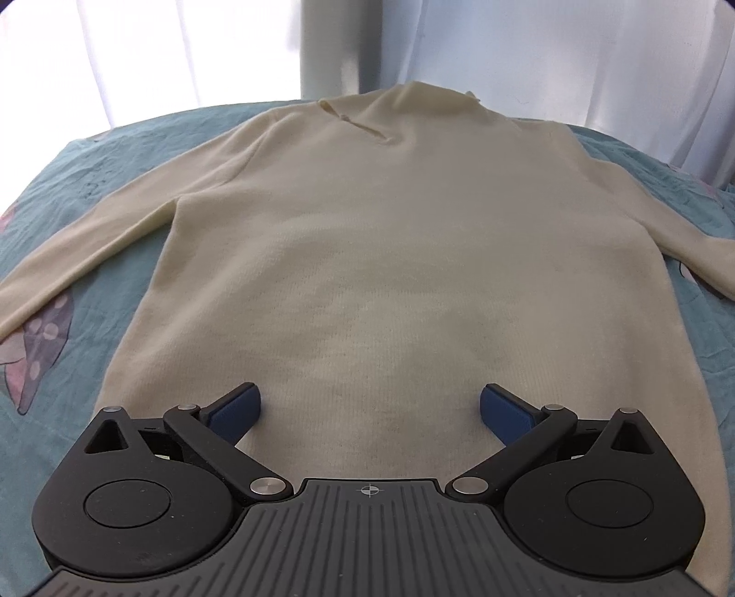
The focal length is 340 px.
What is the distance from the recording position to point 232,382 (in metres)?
0.145

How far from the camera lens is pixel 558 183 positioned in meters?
0.259

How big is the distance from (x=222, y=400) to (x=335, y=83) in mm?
458

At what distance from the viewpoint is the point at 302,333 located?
0.534 feet

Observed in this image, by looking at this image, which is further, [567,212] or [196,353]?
[567,212]

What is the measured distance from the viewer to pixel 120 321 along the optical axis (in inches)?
6.49

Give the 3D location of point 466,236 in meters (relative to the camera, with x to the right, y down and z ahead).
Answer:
(0.061, -0.041, 0.209)

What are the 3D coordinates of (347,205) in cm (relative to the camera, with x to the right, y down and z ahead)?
(-1.5, -6.5, 22.7)

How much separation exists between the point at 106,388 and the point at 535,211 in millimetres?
300

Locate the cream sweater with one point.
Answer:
[368,257]

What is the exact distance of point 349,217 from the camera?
0.218 metres

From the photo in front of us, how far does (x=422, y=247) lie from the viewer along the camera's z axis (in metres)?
0.202

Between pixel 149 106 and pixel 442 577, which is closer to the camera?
pixel 442 577

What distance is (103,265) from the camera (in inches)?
7.73

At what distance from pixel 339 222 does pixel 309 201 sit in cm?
3.3

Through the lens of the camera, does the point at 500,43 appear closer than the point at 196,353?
No

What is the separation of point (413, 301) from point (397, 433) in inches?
2.76

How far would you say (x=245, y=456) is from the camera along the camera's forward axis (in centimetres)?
7.0

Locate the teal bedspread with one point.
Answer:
(65, 368)
